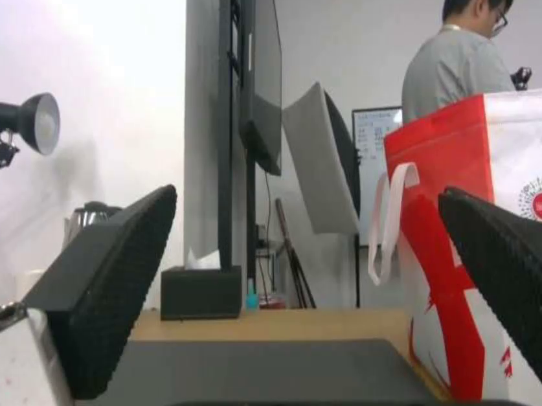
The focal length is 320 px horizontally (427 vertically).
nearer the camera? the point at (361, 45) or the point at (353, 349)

the point at (353, 349)

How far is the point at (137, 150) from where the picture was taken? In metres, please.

around 0.972 metres

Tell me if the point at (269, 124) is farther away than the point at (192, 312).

yes

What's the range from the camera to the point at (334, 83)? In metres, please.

around 3.051 metres

